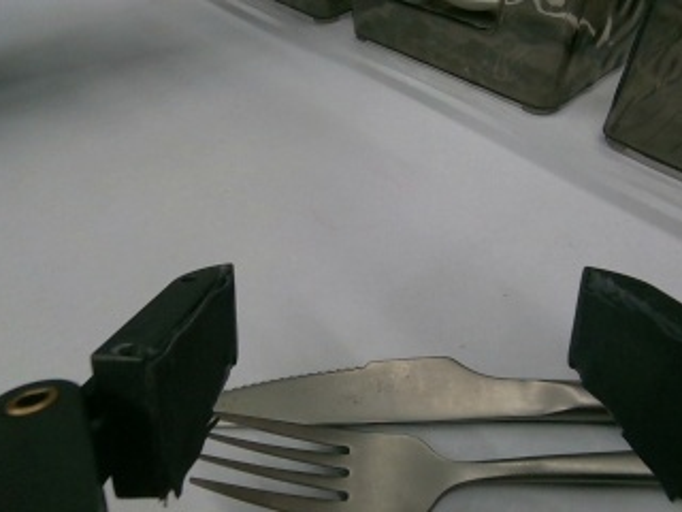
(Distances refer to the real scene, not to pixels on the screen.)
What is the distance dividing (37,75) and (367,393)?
0.33 metres

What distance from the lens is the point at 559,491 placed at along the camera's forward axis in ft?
0.37

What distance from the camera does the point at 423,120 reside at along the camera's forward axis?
23.0 centimetres

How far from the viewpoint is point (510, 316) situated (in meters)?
0.15

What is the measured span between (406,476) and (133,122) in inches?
9.39

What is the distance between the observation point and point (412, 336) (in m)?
0.15

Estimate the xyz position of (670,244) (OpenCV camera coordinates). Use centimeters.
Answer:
(11.8, -0.4, 16.1)

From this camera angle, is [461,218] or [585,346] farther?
[461,218]

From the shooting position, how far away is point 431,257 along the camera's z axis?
171 millimetres

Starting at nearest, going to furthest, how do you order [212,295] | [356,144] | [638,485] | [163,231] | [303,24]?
[212,295] → [638,485] → [163,231] → [356,144] → [303,24]

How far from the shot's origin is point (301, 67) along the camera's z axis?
0.28 metres

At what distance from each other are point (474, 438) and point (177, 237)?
5.46 inches

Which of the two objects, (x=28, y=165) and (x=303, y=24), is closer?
(x=28, y=165)

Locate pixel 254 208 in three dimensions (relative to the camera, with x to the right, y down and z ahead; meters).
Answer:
(-0.037, -0.021, 0.202)

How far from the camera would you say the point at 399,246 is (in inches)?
6.93

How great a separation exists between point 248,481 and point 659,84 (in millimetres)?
197

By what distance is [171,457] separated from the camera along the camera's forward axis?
0.07 metres

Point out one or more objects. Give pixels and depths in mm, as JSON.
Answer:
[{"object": "fork", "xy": [393, 470], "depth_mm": 122}, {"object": "knife", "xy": [408, 387], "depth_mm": 138}]
